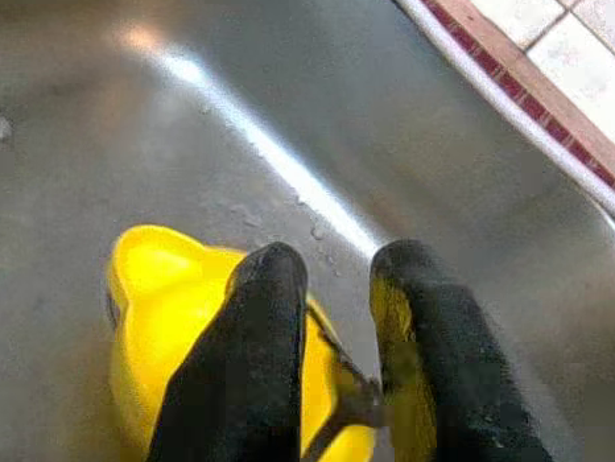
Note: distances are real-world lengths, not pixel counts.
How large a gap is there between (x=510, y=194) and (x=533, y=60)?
11.5cm

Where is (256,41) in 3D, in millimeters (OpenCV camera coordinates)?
(-34, -127, 355)

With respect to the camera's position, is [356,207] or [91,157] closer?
[91,157]

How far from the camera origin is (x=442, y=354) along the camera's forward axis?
0.064 metres

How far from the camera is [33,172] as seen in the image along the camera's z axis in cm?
28.1

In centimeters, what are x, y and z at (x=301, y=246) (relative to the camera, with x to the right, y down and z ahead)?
(-0.4, 1.0, 35.7)

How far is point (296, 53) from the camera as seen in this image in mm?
346

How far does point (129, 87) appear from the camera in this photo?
1.152 feet

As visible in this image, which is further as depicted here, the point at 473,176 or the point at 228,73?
the point at 228,73

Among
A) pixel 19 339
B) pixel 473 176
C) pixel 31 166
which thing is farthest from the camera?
pixel 473 176

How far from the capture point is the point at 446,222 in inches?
13.84

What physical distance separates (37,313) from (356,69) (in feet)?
0.753

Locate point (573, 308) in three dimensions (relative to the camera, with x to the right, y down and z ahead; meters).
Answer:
(0.157, 0.046, 0.318)

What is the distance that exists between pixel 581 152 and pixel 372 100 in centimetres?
13.8

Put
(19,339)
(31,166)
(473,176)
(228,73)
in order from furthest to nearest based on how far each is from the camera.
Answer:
(228,73)
(473,176)
(31,166)
(19,339)

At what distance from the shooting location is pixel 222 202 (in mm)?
343

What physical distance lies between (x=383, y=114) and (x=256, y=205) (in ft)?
0.334

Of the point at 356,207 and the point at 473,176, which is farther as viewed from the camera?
the point at 356,207

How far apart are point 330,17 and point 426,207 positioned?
0.136 m

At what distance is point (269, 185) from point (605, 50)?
9.45 inches

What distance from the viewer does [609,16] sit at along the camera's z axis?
346 mm

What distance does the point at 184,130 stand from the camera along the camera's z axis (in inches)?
14.20

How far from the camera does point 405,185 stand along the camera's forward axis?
0.353m
